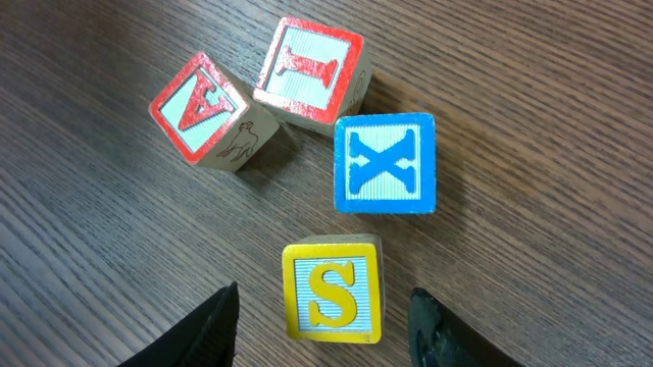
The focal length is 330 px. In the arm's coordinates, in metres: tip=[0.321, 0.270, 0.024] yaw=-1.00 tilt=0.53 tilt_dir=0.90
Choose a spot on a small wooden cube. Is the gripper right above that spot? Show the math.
Small wooden cube: at (334, 296)
Spot straight below the gripper: (326, 298)
Error right in the image ≈ 0.003 m
Error up in the image ≈ 0.001 m
Image right, in the arm's axes = (cos(yaw), sin(yaw)) = (cos(-1.00), sin(-1.00)) = (0.540, -0.841)
Image up, in the arm's axes = (-sin(yaw), cos(yaw)) = (0.841, 0.540)
Move = error right × image right + error up × image up = 0.003 × (0.540, -0.841) + 0.001 × (0.841, 0.540) = (0.002, -0.002) m
New position = tip + move = (0.321, 0.270) + (0.002, -0.002) = (0.323, 0.268) m
Distance to move = √(0.002² + (-0.002)²) = 0.003 m
Lined up (within 0.02 m)? 0.003 < 0.02, so yes
